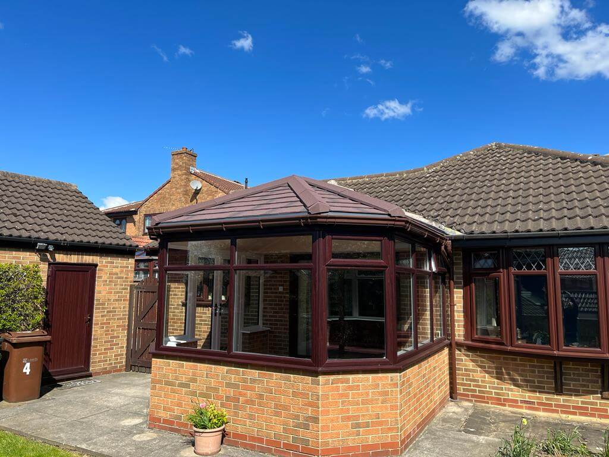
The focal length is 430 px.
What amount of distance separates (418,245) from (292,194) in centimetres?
205

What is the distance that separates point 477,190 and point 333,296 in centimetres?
381

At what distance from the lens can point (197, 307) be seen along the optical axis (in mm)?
9000

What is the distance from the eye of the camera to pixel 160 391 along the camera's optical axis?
6.02 m

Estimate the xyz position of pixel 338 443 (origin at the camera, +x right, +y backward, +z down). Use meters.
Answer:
(0.40, -4.92, 2.48)

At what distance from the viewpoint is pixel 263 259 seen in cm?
831

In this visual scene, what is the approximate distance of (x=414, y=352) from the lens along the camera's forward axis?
5.83 meters

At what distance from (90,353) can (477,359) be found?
7.88 metres

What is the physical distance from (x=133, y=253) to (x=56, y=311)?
2.08 m

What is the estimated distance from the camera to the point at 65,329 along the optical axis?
884cm

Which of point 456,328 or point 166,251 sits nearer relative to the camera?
point 166,251

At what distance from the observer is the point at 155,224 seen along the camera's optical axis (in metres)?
6.31

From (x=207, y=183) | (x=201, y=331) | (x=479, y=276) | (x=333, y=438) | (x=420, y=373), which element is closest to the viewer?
(x=333, y=438)

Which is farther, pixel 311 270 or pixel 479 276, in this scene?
pixel 479 276

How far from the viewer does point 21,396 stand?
7281 millimetres

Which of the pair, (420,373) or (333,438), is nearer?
(333,438)

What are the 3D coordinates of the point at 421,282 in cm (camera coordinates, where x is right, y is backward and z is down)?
(182, -664, 84)

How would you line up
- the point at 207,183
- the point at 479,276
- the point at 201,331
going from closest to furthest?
the point at 479,276
the point at 201,331
the point at 207,183

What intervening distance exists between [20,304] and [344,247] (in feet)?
19.4

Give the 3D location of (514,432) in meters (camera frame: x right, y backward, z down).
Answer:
(2.35, -4.77, 2.29)

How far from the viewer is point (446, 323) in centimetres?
774

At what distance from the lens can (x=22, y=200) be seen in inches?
378

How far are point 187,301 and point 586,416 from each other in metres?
7.31
